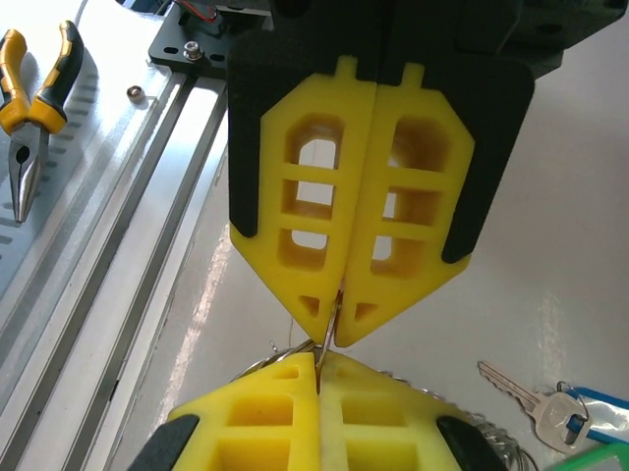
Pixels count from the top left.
- camera-to-surface at (318, 41) distance (cm): 6.5
- distance the surface at (130, 62) to the surface at (481, 93) (cm): 28.8
- the surface at (482, 134) → the surface at (593, 384) length (cm): 18.6
- farther of the surface at (130, 62) and the surface at (203, 255): surface at (130, 62)
- the surface at (593, 384) z distance from camera (cm): 19.0
- the surface at (482, 134) depth estimate (cm): 7.0
- depth reading for the surface at (481, 93) (cm): 6.7
